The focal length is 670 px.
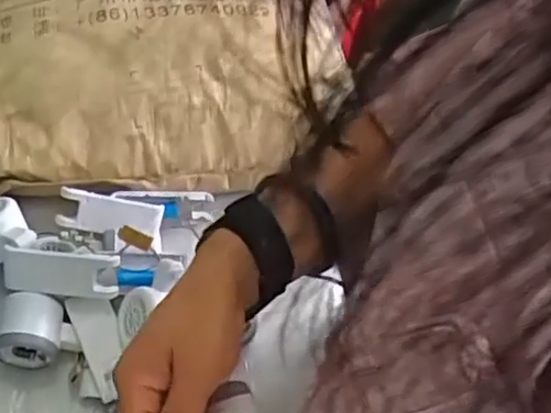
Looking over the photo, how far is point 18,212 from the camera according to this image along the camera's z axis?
1.939 ft

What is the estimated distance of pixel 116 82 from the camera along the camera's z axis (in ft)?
2.13

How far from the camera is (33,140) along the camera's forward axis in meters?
0.62

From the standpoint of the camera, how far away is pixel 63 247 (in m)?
0.59

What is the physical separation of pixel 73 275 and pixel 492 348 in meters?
0.38

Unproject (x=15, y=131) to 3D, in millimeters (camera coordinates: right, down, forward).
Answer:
(-253, -75, 621)

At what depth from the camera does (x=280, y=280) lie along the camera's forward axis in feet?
1.41

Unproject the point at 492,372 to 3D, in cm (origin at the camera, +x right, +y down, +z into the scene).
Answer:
(8.0, 6.4, 27.9)

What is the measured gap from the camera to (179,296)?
1.230ft

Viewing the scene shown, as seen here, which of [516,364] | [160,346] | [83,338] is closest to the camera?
[516,364]

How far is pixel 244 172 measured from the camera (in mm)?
691

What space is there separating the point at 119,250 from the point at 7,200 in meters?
0.12

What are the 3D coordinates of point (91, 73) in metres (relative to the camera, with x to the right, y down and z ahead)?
(-0.185, -0.135, 0.652)

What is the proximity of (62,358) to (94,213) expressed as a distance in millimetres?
143

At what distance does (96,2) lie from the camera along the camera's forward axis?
2.272ft

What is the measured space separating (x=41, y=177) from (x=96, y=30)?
168 mm

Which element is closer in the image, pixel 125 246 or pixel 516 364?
pixel 516 364

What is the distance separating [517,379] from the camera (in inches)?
10.86

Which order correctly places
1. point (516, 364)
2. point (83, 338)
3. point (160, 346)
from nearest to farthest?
1. point (516, 364)
2. point (160, 346)
3. point (83, 338)

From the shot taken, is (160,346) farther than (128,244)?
No

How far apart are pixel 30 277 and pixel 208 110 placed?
0.797ft

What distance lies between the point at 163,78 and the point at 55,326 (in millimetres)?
266

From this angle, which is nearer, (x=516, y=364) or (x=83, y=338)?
(x=516, y=364)
